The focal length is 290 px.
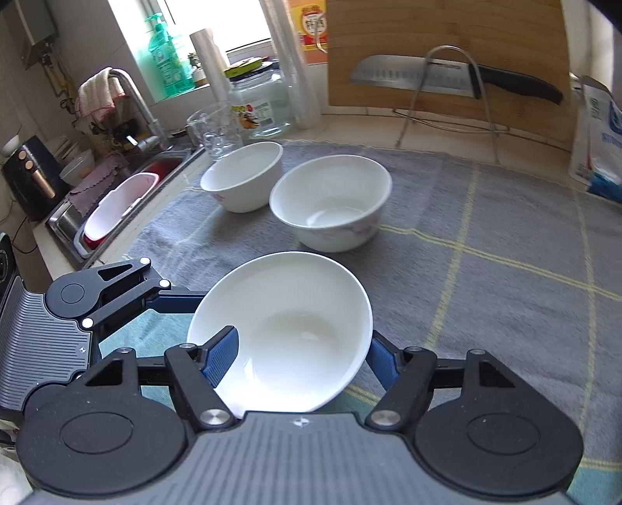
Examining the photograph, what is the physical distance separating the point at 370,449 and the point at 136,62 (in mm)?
993

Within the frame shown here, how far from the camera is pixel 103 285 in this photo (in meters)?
0.160

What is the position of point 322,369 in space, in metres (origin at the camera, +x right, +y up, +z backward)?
(0.011, -0.057, -0.151)

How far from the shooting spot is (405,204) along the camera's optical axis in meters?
0.291

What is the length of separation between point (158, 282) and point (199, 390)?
0.140 m

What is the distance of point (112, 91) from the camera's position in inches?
20.48

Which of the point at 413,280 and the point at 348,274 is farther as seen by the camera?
the point at 413,280

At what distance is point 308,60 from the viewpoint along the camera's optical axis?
0.432 meters

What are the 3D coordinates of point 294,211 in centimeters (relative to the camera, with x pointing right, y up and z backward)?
(-0.7, 5.4, -28.7)

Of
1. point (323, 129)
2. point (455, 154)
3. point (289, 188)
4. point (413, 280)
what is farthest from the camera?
point (323, 129)

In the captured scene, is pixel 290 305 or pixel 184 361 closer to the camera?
pixel 184 361

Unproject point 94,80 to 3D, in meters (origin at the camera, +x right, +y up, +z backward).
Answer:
(-0.514, 0.462, -0.468)

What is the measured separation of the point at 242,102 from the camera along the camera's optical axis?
1.460 feet

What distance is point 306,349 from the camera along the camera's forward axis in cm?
16.1

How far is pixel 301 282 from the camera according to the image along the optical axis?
170 millimetres

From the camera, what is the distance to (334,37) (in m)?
0.329

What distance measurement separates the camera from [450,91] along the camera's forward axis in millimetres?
283

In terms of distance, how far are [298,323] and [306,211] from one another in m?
0.158

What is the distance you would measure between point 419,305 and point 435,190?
15.2cm

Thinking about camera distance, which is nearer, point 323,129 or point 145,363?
point 145,363

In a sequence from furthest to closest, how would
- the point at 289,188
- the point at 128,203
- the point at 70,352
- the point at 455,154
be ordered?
the point at 128,203 > the point at 455,154 > the point at 289,188 > the point at 70,352

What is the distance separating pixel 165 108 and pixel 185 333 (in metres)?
0.781

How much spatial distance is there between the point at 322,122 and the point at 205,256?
0.337 meters
